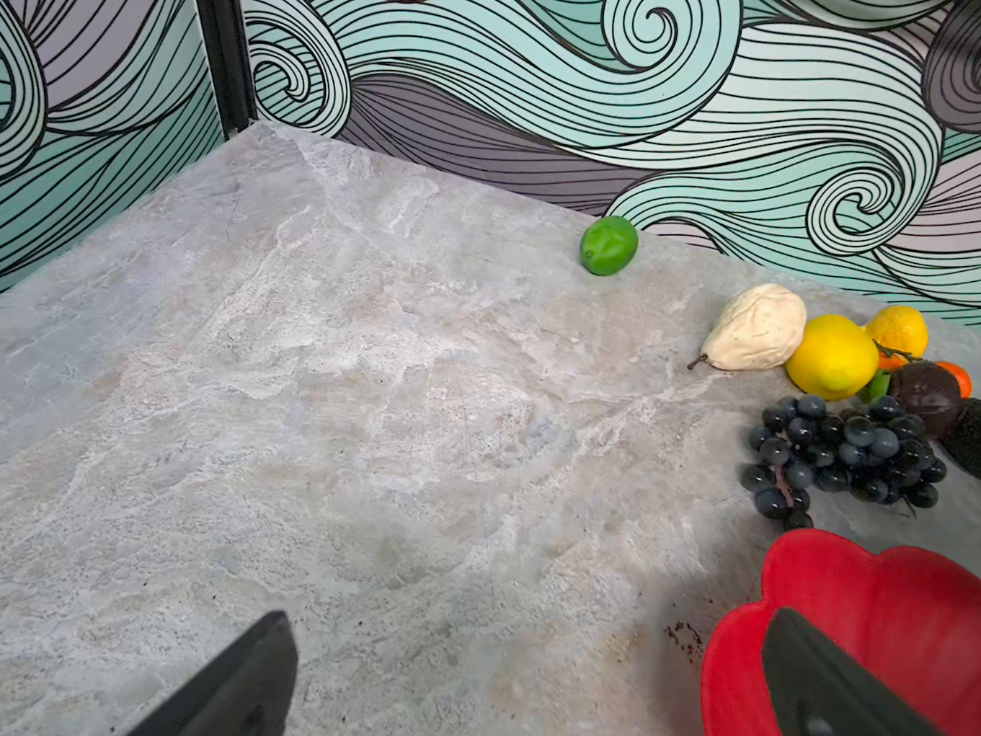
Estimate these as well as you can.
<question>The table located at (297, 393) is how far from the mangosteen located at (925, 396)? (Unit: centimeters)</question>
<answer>49 centimeters</answer>
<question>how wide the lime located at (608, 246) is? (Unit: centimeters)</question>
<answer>6 centimeters</answer>
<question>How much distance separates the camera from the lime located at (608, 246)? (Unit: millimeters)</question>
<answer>477 millimeters</answer>
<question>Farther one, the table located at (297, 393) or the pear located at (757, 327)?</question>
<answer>the pear</answer>
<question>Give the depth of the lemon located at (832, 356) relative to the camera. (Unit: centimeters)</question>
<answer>42 centimeters</answer>
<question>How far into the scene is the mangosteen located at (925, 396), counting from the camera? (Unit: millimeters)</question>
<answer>399 millimeters</answer>
